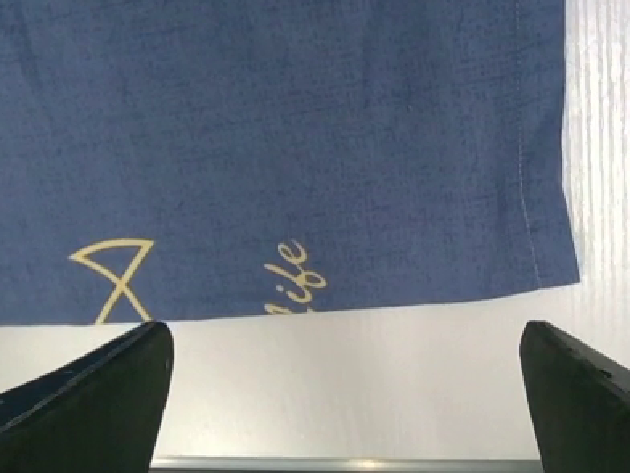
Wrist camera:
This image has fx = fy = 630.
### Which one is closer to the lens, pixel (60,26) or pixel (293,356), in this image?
Pixel (60,26)

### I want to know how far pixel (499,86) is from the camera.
10.9 inches

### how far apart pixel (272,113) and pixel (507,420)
8.2 inches

